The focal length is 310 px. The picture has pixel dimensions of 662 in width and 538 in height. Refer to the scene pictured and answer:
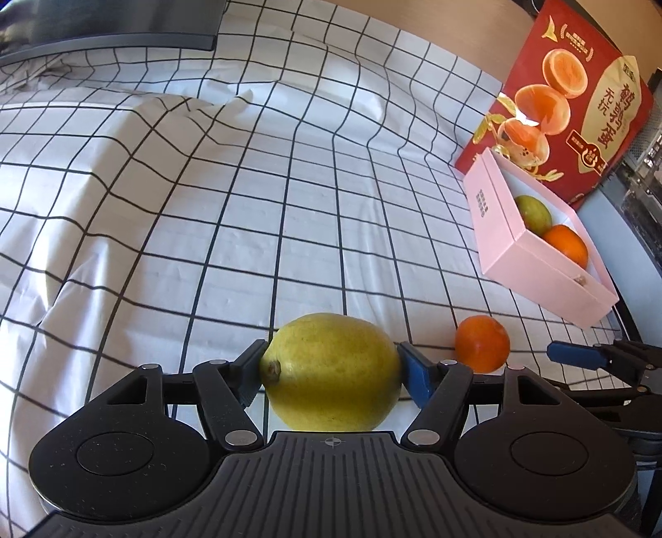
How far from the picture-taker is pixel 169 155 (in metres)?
0.235

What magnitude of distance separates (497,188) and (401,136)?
15.0 cm

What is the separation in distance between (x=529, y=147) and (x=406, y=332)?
35.9cm

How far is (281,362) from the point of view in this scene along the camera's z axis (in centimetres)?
11.3

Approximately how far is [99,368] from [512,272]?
1.128 feet

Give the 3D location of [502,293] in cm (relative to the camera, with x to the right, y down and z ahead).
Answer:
(17.6, 2.1, 28.3)

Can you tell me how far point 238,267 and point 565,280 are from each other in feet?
1.042

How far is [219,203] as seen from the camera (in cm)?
23.2

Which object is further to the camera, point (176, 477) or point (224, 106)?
point (224, 106)

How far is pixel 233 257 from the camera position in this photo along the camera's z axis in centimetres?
20.5

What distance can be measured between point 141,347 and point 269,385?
0.288 ft

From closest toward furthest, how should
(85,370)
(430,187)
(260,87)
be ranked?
(85,370), (260,87), (430,187)

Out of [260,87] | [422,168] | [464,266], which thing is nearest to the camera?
[464,266]

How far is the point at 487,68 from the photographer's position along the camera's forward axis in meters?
0.361

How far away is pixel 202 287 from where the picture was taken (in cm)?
18.3

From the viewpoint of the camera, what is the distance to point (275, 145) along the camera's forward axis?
312mm

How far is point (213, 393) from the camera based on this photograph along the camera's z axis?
0.078 meters

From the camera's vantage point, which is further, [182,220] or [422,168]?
[422,168]

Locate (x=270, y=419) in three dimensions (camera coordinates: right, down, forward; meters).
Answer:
(-0.032, 0.077, 0.148)

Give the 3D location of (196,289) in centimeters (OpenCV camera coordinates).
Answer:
(-8.4, 1.0, 18.0)

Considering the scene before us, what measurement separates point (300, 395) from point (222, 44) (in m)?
0.405

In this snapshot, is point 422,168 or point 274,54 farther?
point 422,168

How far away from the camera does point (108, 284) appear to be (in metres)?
0.152
